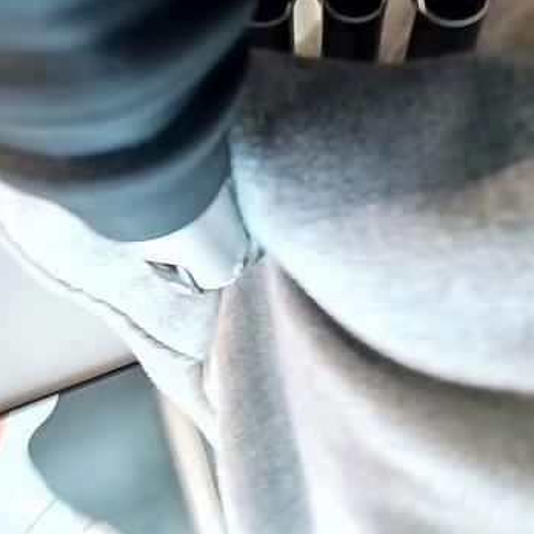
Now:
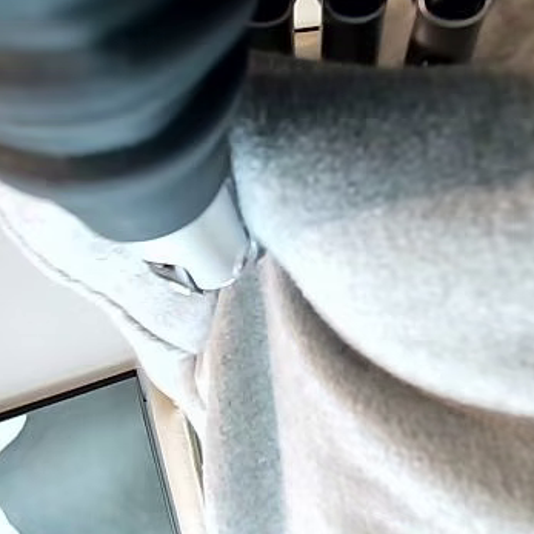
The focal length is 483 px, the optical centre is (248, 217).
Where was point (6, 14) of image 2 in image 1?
on the gripper
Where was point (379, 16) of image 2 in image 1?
on the gripper
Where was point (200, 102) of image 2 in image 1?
on the gripper
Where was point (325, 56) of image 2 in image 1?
on the gripper
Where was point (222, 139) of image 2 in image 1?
on the gripper
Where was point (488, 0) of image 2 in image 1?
on the gripper
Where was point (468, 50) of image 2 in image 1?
on the gripper
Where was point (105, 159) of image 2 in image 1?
on the gripper
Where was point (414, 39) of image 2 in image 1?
on the gripper
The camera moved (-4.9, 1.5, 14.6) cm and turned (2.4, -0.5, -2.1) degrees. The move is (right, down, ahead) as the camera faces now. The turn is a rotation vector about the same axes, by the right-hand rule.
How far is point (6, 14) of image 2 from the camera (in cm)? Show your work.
Same point in image 1: it moves with the camera, so can't triangulate
Depth ≈ 4.4 cm
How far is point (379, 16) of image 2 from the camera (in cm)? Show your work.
Same point in image 1: it moves with the camera, so can't triangulate
Depth ≈ 11.4 cm
